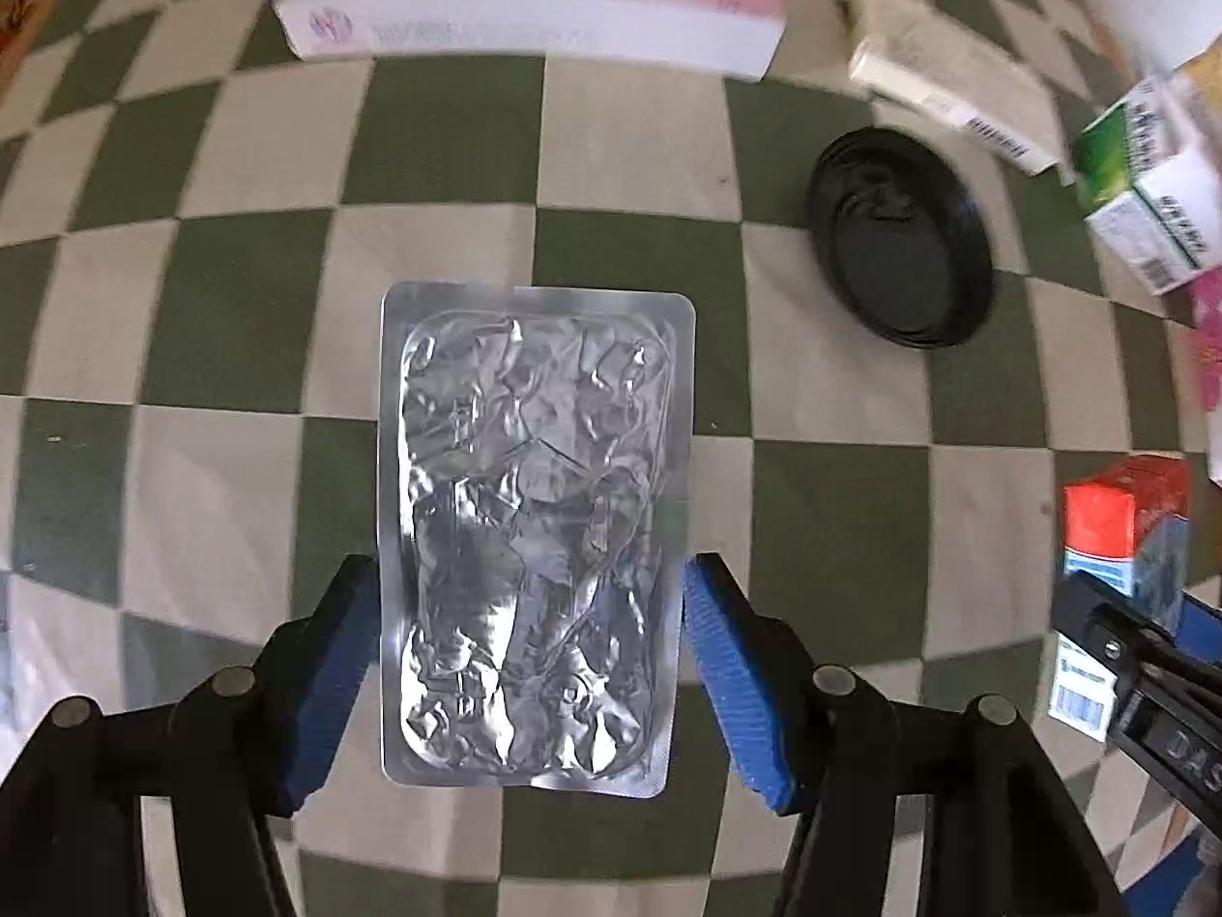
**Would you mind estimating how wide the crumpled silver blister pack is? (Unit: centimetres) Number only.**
7.0

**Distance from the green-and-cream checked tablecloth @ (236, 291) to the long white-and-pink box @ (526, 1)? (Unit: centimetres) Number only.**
17.7

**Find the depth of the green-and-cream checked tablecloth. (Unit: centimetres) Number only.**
21.7

